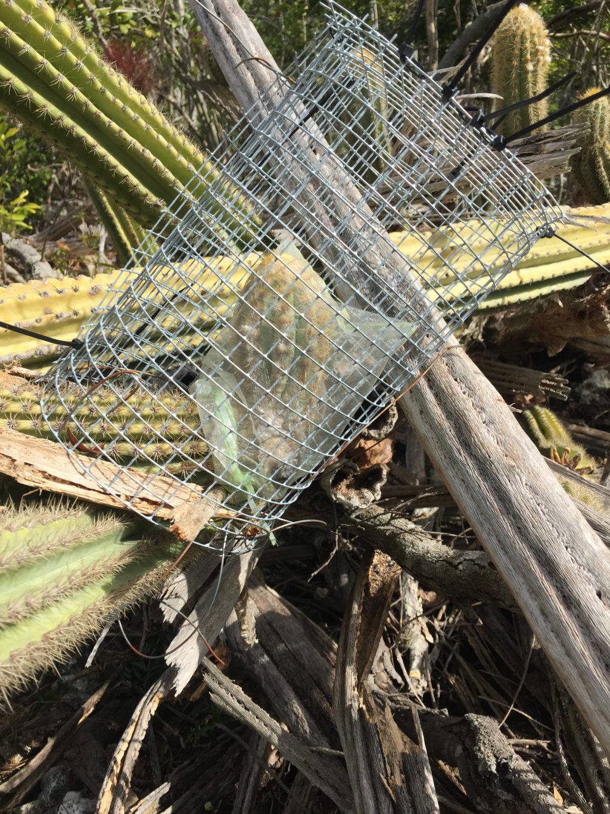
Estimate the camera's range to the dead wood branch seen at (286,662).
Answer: Around 29 inches.
